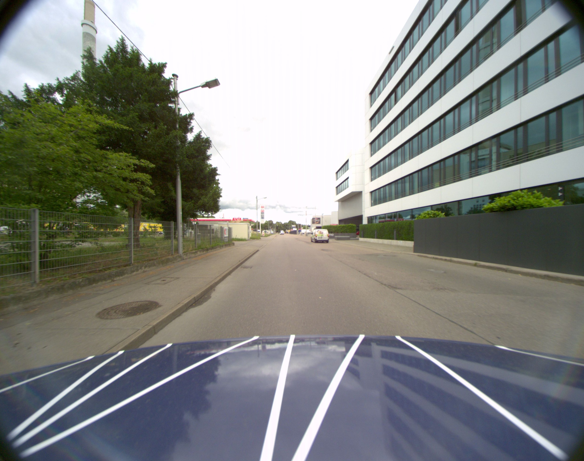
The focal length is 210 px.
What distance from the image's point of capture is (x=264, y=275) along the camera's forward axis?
7856 millimetres

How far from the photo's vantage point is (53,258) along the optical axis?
16.7ft

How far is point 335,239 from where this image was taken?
3244 cm

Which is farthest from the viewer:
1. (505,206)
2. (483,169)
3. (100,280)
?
(483,169)

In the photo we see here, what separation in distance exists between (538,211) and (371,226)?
18.5 m

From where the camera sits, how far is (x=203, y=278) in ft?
22.8

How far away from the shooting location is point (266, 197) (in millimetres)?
40553

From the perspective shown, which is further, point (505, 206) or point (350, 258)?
point (350, 258)

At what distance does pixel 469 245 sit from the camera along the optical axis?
8.39m

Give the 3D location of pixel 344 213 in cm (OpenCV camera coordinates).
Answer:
(1187, -452, 4772)

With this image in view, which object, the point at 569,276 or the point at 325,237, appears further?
the point at 325,237

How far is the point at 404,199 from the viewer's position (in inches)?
842

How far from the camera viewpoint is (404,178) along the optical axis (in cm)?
2227

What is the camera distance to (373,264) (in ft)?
31.1

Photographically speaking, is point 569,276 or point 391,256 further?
point 391,256

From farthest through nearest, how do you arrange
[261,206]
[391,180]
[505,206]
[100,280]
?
1. [261,206]
2. [391,180]
3. [505,206]
4. [100,280]

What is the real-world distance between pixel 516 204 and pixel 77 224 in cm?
1373

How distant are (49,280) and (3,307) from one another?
64.1 inches

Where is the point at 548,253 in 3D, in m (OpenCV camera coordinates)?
(7.38, 0.59, 5.92)

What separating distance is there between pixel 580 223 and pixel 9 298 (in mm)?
12827

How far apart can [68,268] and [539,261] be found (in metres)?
13.9

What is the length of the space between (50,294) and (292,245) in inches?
793

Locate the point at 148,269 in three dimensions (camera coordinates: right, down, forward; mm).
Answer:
(-5042, 1272, 7138)
